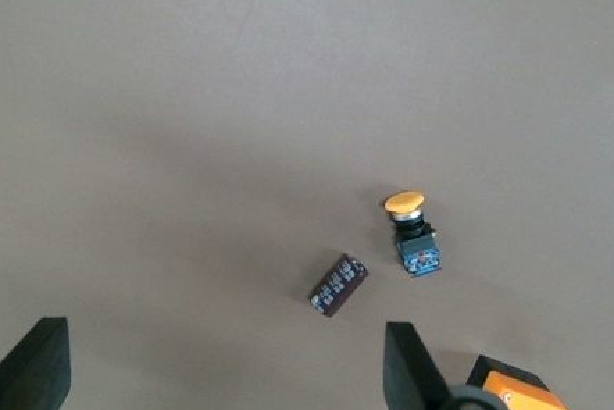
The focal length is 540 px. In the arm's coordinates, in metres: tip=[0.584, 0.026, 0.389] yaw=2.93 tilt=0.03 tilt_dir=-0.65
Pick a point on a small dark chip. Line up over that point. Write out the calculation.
Small dark chip: pixel (336, 287)
Spot straight below the gripper: (262, 158)
Offset right in the image: about 0.073 m
Offset up in the image: about -0.129 m
Image right, in the arm's axes = (cos(yaw), sin(yaw)) = (cos(2.93), sin(2.93)) = (-0.978, 0.210)
Image up, in the arm's axes = (-sin(yaw), cos(yaw)) = (-0.210, -0.978)
Move = offset right * image right + offset up * image up = 0.073 * (-0.978, 0.210) + (-0.129) * (-0.210, -0.978) = (-0.044, 0.141) m
Goal = tip + move = (0.584, 0.026) + (-0.044, 0.141) = (0.540, 0.167) m
Distance to move = sqrt((-0.044)^2 + 0.141^2) = 0.148 m
Lined up before the move (within 0.02 m)? 0.148 >= 0.02, so no
